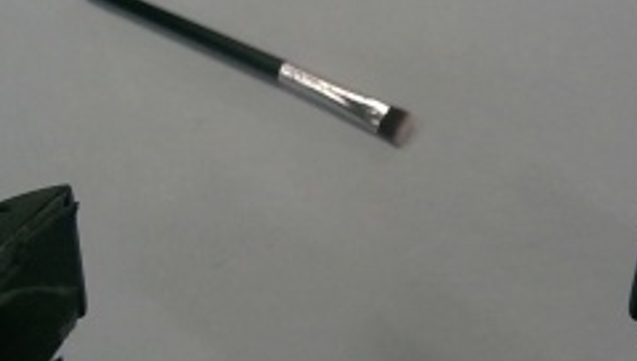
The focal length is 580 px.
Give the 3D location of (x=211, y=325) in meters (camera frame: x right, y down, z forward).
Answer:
(-0.030, 0.041, 0.162)

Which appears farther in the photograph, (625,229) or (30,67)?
(30,67)

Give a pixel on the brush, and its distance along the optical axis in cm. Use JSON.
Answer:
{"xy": [253, 65], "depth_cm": 20.5}

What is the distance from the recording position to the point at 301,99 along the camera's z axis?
19.9 centimetres

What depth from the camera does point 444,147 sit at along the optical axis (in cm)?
18.3

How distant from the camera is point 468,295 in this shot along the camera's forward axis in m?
0.159

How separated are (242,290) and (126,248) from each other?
0.134ft

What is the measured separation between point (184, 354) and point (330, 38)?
12.0 centimetres

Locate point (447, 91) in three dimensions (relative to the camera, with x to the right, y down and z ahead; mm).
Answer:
(43, -30, 194)

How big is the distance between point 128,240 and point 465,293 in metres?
0.102

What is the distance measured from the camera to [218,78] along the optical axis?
0.208m

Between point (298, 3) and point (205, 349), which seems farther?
point (298, 3)

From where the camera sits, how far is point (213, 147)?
0.632 ft

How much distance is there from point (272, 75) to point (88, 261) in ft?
0.285

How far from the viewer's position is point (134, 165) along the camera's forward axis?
0.192m

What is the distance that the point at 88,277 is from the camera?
173 millimetres

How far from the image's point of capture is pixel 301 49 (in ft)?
0.690

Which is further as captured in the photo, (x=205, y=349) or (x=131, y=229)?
(x=131, y=229)
